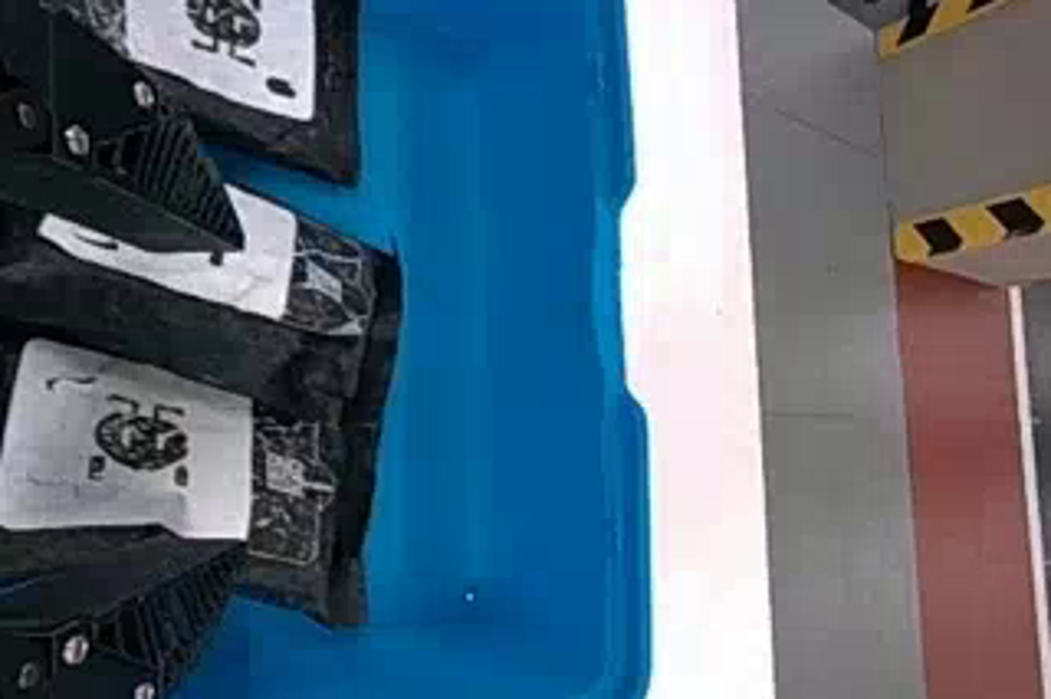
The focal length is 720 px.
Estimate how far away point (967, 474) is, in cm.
224.7
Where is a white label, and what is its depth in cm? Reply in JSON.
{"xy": [126, 438], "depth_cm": 19.8}
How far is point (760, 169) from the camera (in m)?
1.748
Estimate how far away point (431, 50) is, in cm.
31.8
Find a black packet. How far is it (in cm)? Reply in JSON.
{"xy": [4, 277], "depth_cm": 17.9}
